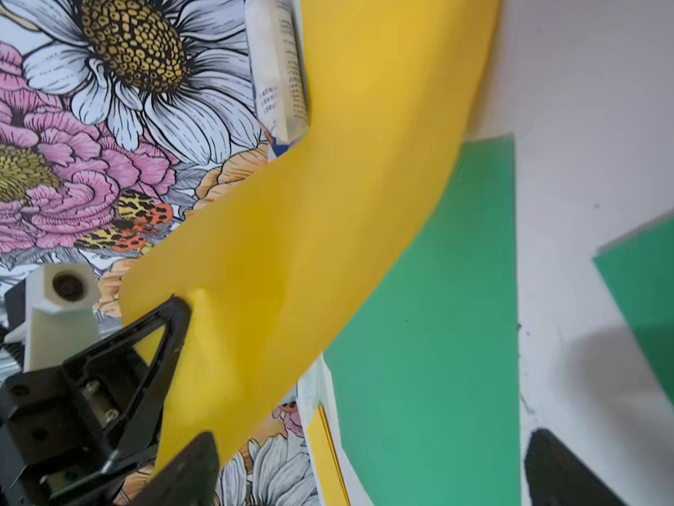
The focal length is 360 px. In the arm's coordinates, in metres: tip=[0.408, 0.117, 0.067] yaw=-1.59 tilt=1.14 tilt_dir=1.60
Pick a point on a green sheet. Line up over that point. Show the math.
Green sheet: pixel (421, 358)
Where the gripper would land: (546, 367)
Offset right in the image ≈ -0.067 m
Offset up in the image ≈ -0.058 m (as if seen from straight overhead; perspective puts the point's pixel above the landing spot)
Image right, in the arm's axes = (cos(yaw), sin(yaw)) = (cos(-1.59), sin(-1.59)) = (-0.019, -1.000)
Image up, in the arm's axes = (-sin(yaw), cos(yaw)) = (1.000, -0.019)
Move = offset right × image right + offset up × image up = -0.067 × (-0.019, -1.000) + (-0.058) × (1.000, -0.019) = (-0.057, 0.068) m
New position = tip + move = (0.408, 0.117) + (-0.057, 0.068) = (0.351, 0.185) m
Distance to move = √((-0.057)² + 0.068²) = 0.089 m
Lined up to begin with (within 0.02 m)? 0.089 ≥ 0.02, so no
